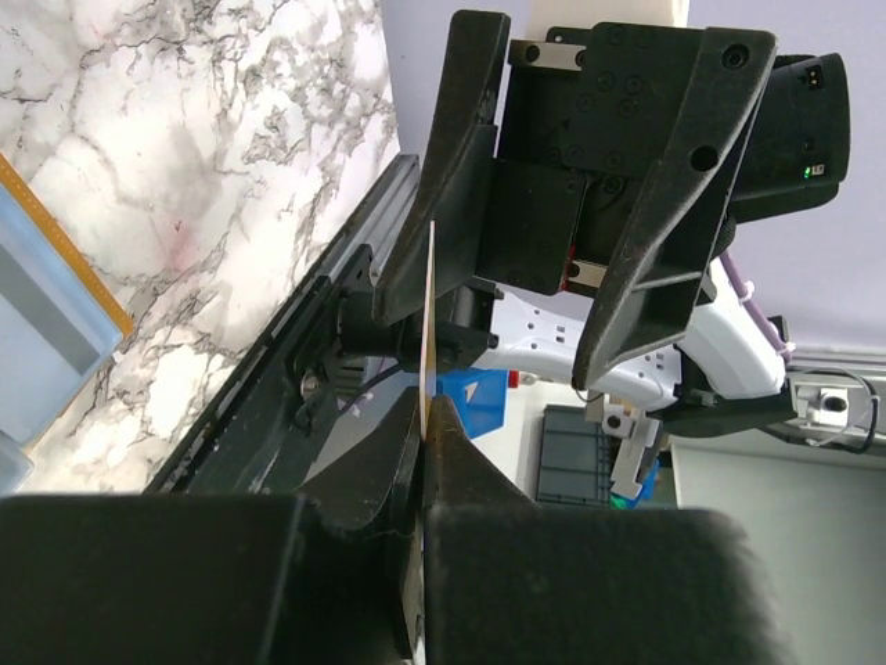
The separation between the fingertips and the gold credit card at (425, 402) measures 3.1 centimetres.
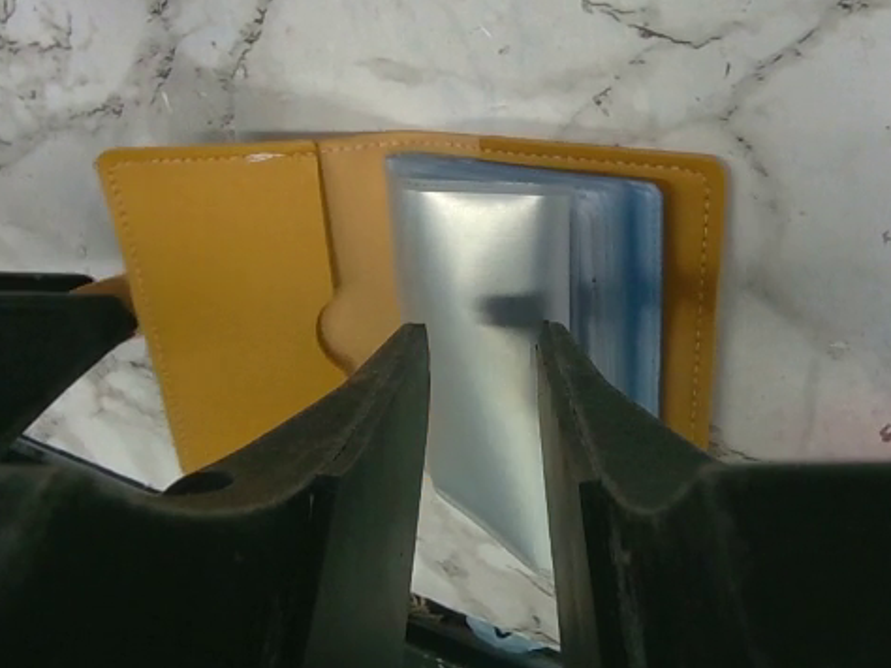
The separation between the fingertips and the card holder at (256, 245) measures 7.6 centimetres.
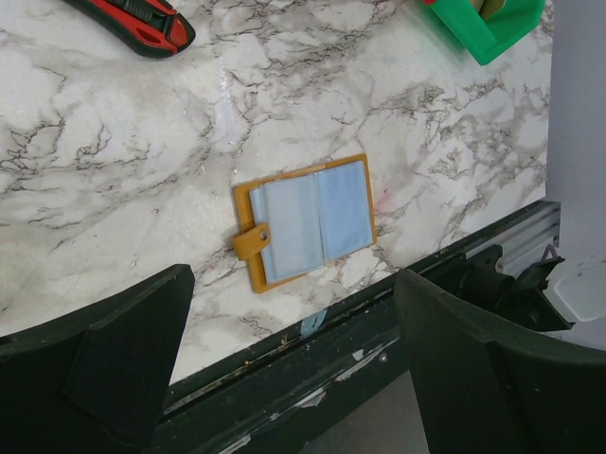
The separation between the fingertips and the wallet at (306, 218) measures 21.2 centimetres.
